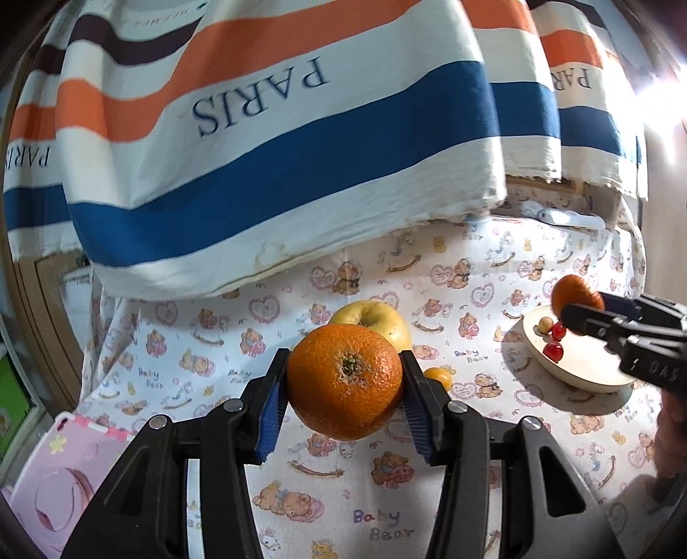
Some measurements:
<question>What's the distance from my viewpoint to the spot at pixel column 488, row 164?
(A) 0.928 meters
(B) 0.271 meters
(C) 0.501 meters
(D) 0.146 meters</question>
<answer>(D)</answer>
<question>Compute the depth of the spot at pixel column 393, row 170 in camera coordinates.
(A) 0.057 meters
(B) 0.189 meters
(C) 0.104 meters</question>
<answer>(B)</answer>
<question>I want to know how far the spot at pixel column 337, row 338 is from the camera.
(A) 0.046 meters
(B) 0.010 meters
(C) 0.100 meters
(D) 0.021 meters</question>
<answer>(C)</answer>
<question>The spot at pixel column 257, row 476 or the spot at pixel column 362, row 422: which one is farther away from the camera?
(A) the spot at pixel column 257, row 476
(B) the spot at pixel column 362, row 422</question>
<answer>(A)</answer>
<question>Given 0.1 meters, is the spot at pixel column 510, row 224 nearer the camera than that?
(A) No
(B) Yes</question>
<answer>(A)</answer>
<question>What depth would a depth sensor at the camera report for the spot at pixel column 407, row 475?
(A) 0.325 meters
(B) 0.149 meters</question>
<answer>(B)</answer>
